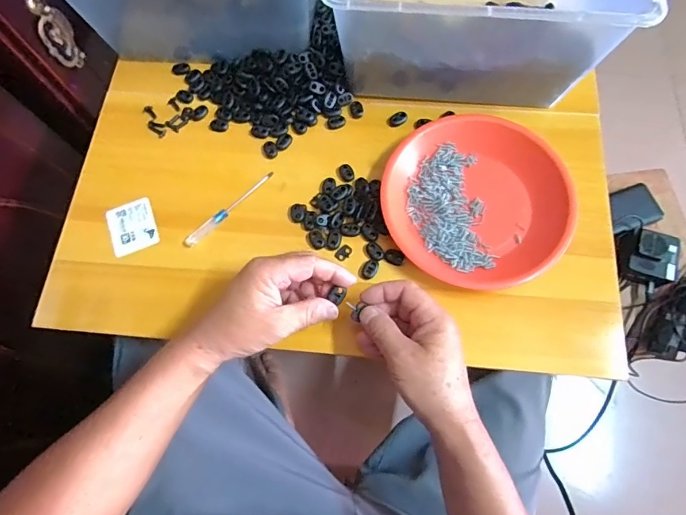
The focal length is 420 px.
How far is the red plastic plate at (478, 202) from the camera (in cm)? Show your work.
Edge pixels: (379, 200), (576, 200)
True span ≈ 20.7 cm
Apparent span = 576 − 379 = 197 px
Depth = focal length × true span / apparent span = 420 × 20.7 / 197 = 44.1 cm
